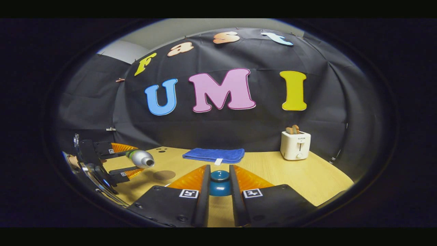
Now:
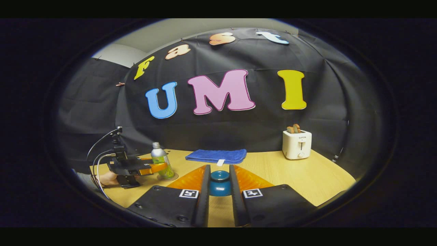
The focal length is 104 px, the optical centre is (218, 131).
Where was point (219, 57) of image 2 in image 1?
[222, 56]
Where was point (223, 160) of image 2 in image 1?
[221, 159]
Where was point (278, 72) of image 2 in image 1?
[281, 73]
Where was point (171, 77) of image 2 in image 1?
[172, 73]
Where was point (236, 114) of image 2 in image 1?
[235, 113]
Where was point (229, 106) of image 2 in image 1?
[229, 105]
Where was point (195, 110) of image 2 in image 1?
[194, 108]
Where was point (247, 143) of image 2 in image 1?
[246, 142]
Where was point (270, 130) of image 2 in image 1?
[269, 130]
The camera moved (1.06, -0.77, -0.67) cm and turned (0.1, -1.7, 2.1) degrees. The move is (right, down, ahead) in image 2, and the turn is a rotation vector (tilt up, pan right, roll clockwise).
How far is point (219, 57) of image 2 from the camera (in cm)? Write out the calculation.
Match in image 1: (222, 56)
Lens distortion: too large to triangulate
Estimated depth ≈ 41.4 cm
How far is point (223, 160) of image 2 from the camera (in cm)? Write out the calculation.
Match in image 1: (221, 159)
Lens distortion: too large to triangulate
Estimated depth ≈ 51.0 cm
